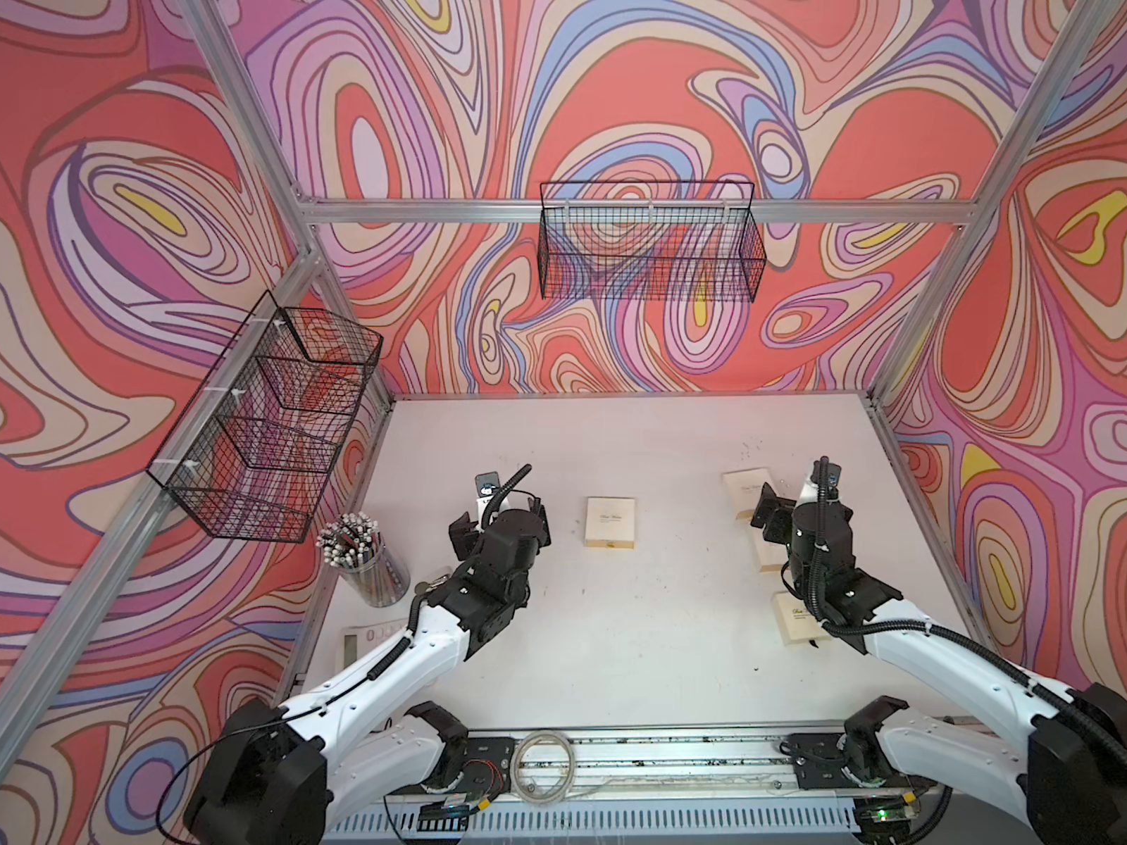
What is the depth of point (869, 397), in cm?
125.4
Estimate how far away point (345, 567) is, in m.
0.778
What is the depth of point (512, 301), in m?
1.069
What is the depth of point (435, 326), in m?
1.115
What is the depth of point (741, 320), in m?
1.119
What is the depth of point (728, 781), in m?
0.735
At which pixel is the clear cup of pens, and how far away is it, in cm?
(354, 543), 77.7 cm
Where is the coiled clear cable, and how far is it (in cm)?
(542, 733), 75.7 cm
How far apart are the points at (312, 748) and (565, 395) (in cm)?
93.2
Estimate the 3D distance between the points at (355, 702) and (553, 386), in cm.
87.5
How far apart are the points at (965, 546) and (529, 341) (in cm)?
97.0
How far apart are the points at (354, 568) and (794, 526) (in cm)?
64.2
